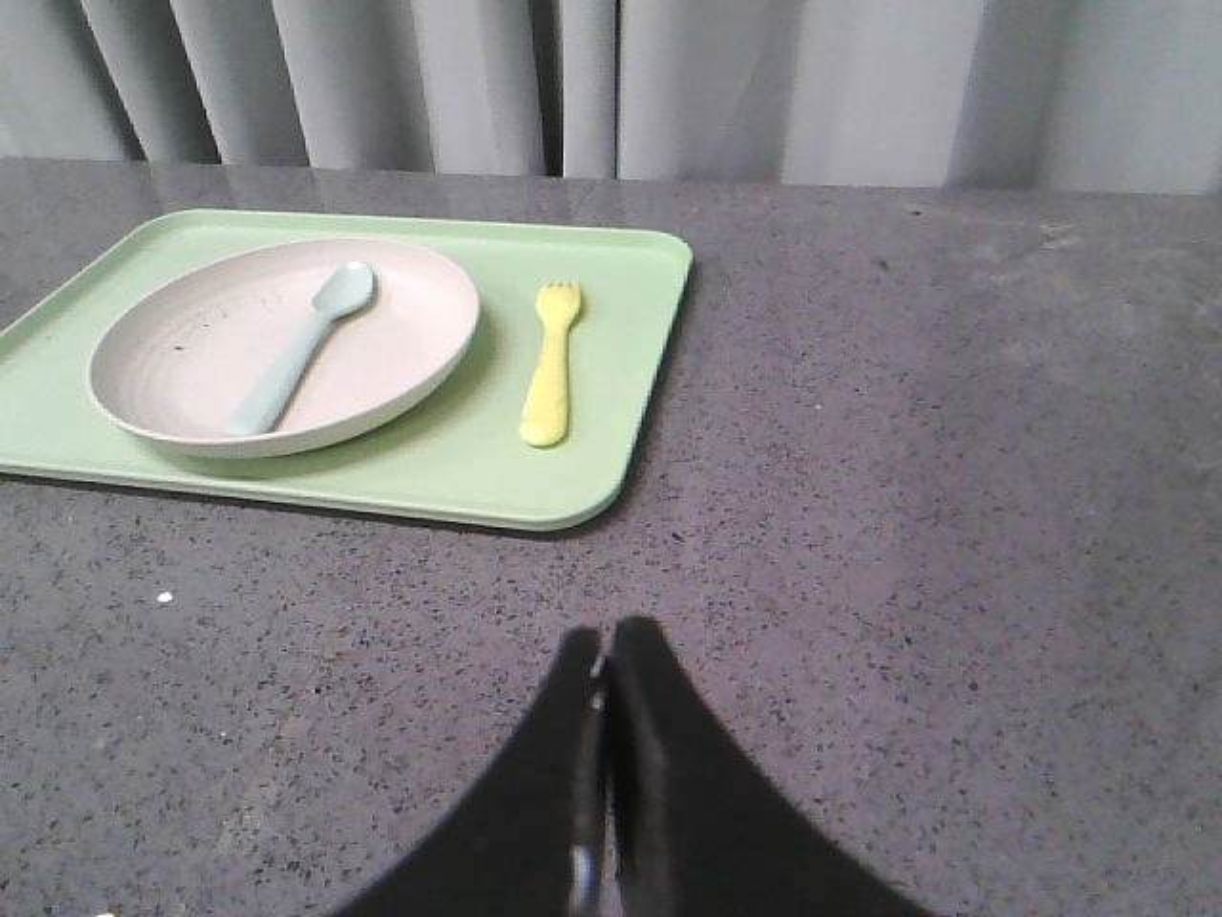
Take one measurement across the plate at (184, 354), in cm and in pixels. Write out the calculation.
Physical span ≈ 19.1 cm
Opposite edges: (88, 388), (477, 310)
Span in the image = √((477 - 88)² + (388 - 310)²) = 397 px
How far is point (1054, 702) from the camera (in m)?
0.322
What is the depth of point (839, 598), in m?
0.363
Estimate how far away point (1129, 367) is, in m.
0.466
